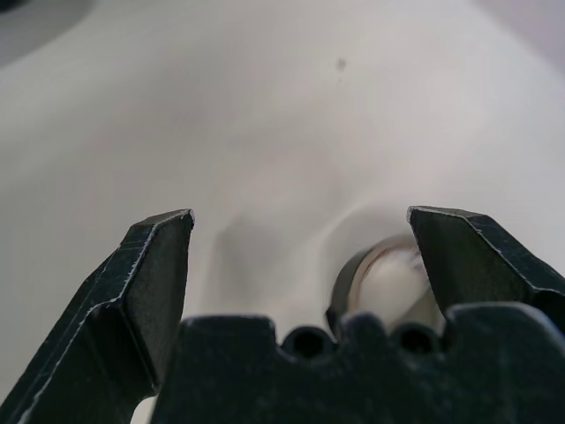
The camera depth at the spot at 239,288 is 0.128 m.
The spot at 440,242 and the spot at 239,288 are 0.071 m apart.
The 3D distance between the spot at 302,211 and the spot at 186,231 comes to 0.057 m.
